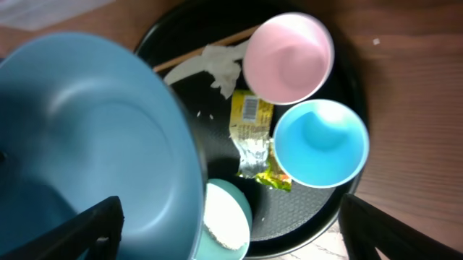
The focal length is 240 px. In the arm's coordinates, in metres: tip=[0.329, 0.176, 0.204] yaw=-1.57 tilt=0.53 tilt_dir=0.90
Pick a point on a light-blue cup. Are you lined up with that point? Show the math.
Light-blue cup: pixel (320, 134)
Going straight down, the gripper lands at: (299, 144)
Gap right in the image ~ 0.020 m
Gap up in the image ~ 0.008 m
Image right, in the arm's axes = (cos(yaw), sin(yaw)) = (cos(-1.57), sin(-1.57)) = (0.001, -1.000)
Image up, in the arm's axes = (-sin(yaw), cos(yaw)) = (1.000, 0.001)
Move = gap right * image right + gap up * image up = 0.020 * (0.001, -1.000) + 0.008 * (1.000, 0.001) = (0.008, -0.020) m
New position = tip + move = (0.329, 0.176) + (0.008, -0.020) = (0.337, 0.156) m
Distance to move = sqrt(0.008**2 + (-0.020)**2) = 0.022 m
Lined up (within 0.02 m)? 0.022 >= 0.02, so no
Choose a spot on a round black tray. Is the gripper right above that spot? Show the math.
Round black tray: pixel (294, 215)
Going straight down, the gripper lands at: (299, 144)
Gap right in the image ~ -0.007 m
Gap up in the image ~ -0.100 m
Image right, in the arm's axes = (cos(yaw), sin(yaw)) = (cos(-1.57), sin(-1.57)) = (0.001, -1.000)
Image up, in the arm's axes = (-sin(yaw), cos(yaw)) = (1.000, 0.001)
Move = gap right * image right + gap up * image up = -0.007 * (0.001, -1.000) + (-0.100) * (1.000, 0.001) = (-0.100, 0.007) m
New position = tip + move = (0.329, 0.176) + (-0.100, 0.007) = (0.229, 0.183) m
Distance to move = sqrt((-0.100)**2 + 0.007**2) = 0.100 m
Lined up (within 0.02 m)? 0.100 >= 0.02, so no
